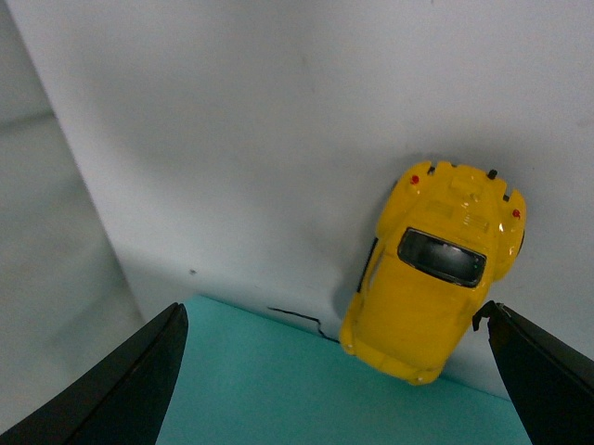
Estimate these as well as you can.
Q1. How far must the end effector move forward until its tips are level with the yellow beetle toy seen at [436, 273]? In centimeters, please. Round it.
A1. 1

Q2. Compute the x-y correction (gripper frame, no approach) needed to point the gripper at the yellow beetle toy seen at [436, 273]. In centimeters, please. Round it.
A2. right 3, up 0

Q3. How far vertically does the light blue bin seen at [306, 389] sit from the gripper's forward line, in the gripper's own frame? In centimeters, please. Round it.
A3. down 8

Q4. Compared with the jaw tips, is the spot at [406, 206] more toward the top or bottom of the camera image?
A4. top

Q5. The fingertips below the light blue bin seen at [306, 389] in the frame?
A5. no

